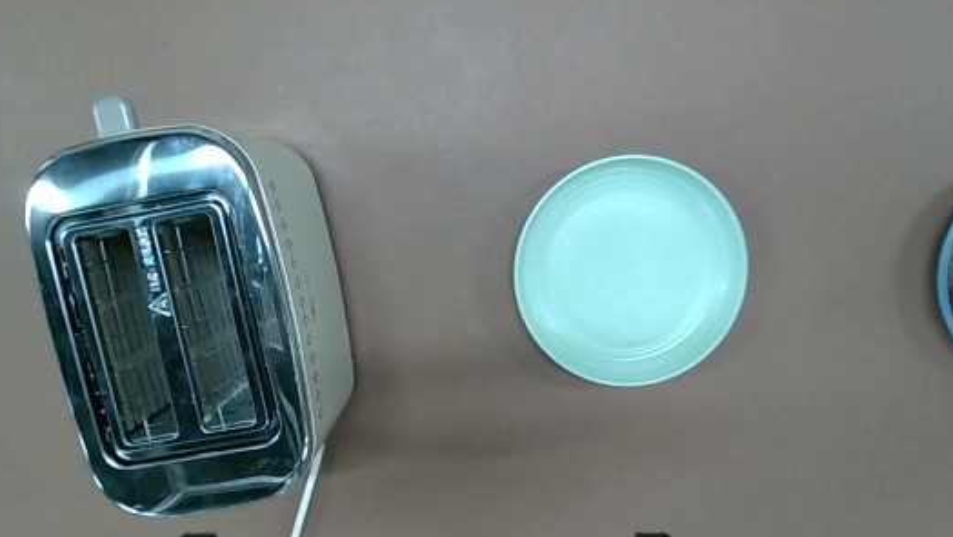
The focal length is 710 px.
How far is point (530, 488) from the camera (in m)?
0.649
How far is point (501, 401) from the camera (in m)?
0.637
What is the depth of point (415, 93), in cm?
59.9
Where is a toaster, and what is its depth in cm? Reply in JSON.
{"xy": [182, 252], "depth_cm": 46.1}
